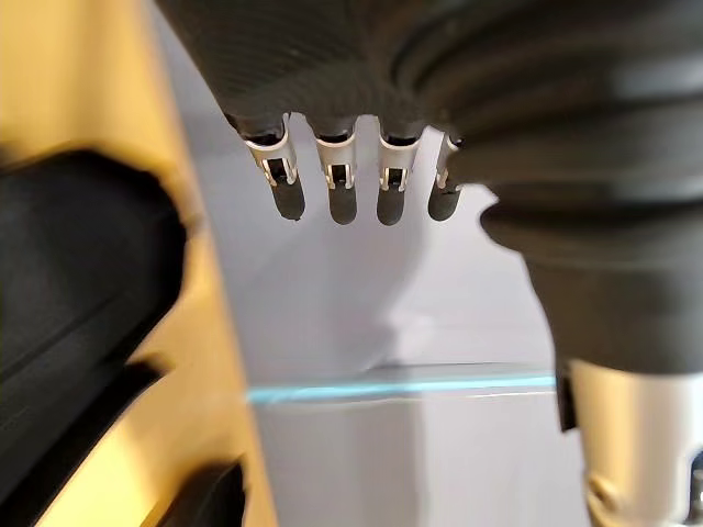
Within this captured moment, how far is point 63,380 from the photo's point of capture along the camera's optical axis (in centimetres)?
21.5

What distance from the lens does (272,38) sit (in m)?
0.061

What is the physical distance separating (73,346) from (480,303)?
0.696 m

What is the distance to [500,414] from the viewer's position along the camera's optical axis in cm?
80.7

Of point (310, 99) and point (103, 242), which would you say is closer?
point (310, 99)

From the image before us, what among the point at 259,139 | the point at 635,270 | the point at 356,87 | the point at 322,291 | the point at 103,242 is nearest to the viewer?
the point at 635,270

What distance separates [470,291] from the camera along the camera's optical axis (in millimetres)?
739

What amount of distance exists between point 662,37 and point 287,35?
0.054 m

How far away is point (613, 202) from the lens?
4.7 cm

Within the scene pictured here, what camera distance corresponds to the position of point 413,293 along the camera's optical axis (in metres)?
0.745

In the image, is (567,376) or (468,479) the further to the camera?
(468,479)

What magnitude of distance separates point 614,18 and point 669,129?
14 millimetres

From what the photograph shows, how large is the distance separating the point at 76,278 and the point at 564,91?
285 millimetres

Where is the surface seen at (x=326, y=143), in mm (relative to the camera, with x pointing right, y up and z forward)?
(-15, 55, 139)

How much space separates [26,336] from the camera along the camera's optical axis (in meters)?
0.199

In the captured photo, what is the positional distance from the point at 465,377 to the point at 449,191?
0.738 metres

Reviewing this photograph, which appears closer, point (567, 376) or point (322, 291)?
point (567, 376)

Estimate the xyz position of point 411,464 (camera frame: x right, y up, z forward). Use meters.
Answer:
(0.125, -0.488, 0.856)

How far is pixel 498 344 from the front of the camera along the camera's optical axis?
768 mm

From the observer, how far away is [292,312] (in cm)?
75.3

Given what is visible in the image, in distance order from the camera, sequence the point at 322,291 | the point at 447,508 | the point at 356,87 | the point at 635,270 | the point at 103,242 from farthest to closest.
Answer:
1. the point at 447,508
2. the point at 322,291
3. the point at 103,242
4. the point at 356,87
5. the point at 635,270

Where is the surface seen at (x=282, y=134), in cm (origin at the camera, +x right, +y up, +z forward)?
(-3.1, 5.5, 13.0)

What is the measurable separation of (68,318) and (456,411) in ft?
2.594
